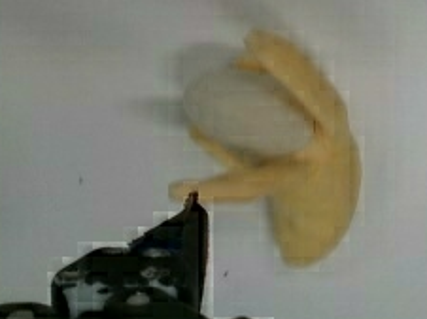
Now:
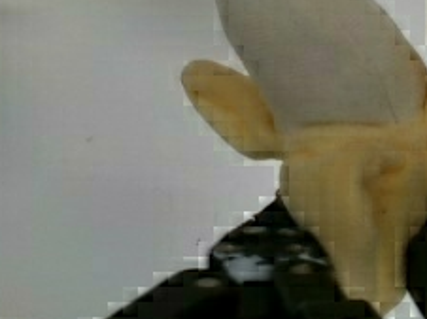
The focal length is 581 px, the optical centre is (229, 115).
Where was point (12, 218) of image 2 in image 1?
hidden
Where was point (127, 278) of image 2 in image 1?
out of view
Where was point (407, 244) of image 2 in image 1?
moved
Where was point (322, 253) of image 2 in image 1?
on the gripper
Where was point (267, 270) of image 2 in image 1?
on the gripper
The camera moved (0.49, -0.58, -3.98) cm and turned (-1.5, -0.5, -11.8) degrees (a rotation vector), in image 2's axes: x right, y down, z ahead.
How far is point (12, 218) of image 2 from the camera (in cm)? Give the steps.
Match in image 1: hidden, so can't triangulate
Estimated depth ≈ 33.3 cm
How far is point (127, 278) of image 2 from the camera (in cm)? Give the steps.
Match in image 1: out of view, so can't triangulate
Estimated depth ≈ 32.9 cm
